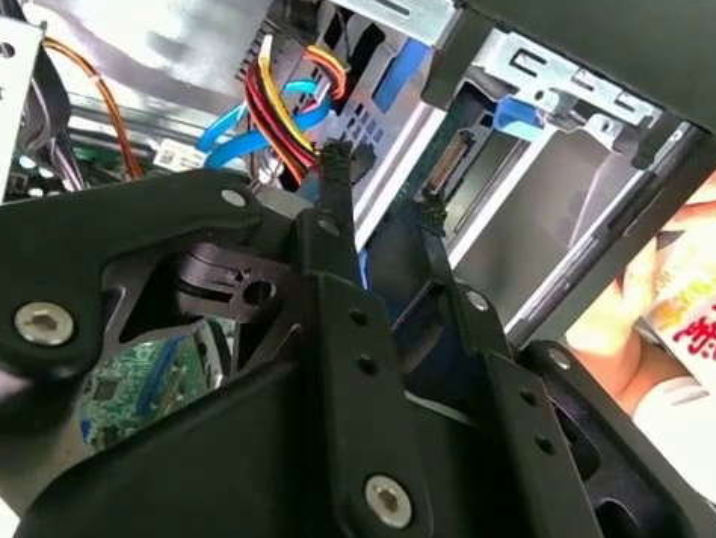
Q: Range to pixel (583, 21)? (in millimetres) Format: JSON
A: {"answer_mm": 157}
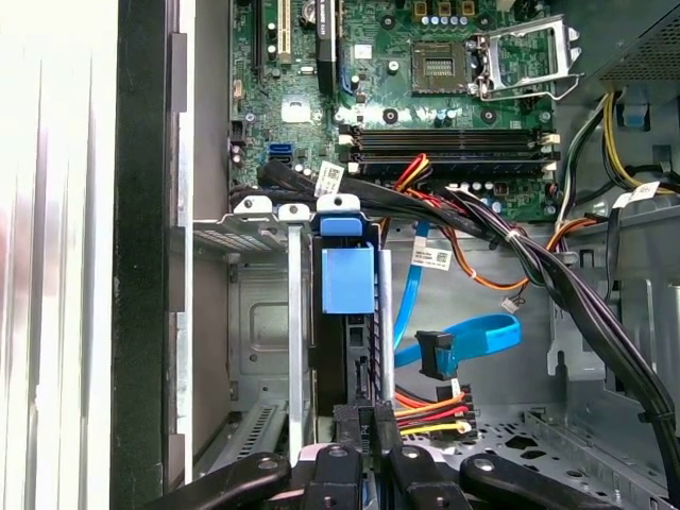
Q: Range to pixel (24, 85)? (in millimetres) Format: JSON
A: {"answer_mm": 332}
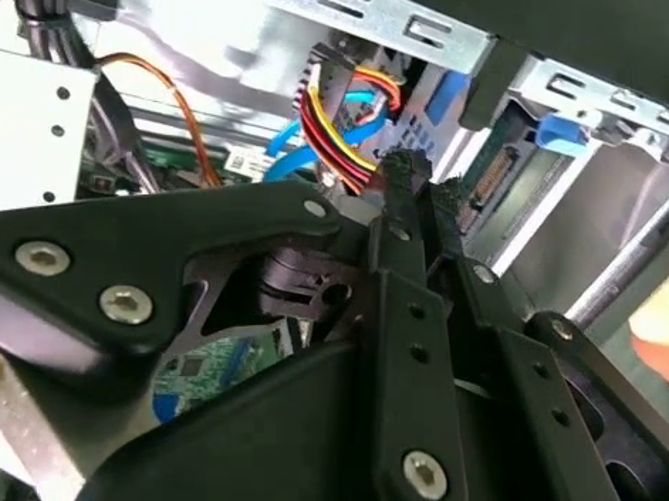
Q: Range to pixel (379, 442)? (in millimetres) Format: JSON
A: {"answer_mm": 65}
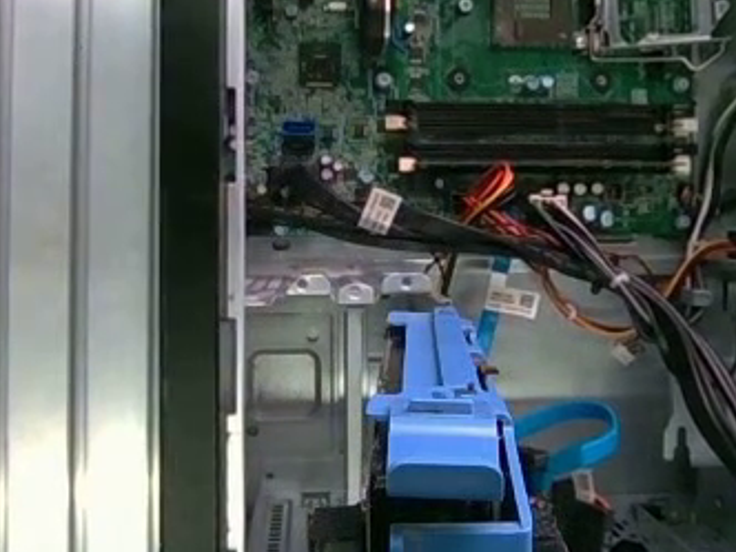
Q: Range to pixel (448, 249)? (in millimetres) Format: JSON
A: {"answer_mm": 385}
